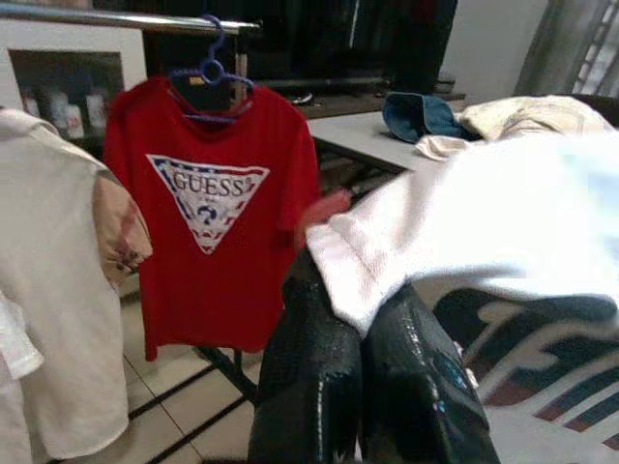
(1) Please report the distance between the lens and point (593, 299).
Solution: About 4.2 inches.
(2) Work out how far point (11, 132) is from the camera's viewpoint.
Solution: 18.7 inches or so.
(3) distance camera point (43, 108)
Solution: It's about 41.1 inches away.
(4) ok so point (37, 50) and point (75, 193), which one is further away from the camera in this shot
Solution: My answer is point (37, 50).
